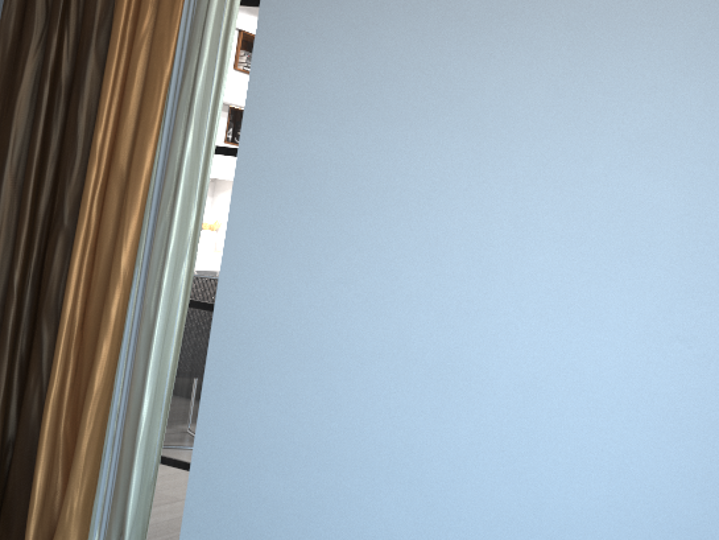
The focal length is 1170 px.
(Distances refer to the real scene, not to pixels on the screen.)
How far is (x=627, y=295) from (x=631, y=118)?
466 mm

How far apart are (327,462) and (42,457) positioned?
904 millimetres

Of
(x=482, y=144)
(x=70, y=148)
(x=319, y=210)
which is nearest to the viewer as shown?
(x=482, y=144)

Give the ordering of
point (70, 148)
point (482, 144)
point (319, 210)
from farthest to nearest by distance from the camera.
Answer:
1. point (70, 148)
2. point (319, 210)
3. point (482, 144)

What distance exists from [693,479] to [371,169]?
4.08ft

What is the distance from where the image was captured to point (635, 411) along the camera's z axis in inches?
118

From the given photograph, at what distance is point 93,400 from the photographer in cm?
362

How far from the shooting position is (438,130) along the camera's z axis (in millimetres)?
3289

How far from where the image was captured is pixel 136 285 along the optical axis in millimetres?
3708

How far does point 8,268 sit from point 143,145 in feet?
2.08

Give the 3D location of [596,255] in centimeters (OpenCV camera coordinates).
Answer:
(63, -4, 305)

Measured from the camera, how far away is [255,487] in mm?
3535

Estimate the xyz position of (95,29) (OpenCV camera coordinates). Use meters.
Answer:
(-0.83, -0.76, 3.76)

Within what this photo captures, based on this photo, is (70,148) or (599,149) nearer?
(599,149)

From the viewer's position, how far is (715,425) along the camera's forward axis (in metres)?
2.89

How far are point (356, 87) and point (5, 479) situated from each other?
5.52ft

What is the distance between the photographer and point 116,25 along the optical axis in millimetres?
3689

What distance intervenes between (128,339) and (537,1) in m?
1.63

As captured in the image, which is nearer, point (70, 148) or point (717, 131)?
point (717, 131)

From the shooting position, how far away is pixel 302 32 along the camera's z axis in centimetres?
351

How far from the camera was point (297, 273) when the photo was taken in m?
3.49

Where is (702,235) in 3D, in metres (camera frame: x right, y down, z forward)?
(0.88, -0.09, 2.92)

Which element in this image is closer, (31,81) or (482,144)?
(482,144)
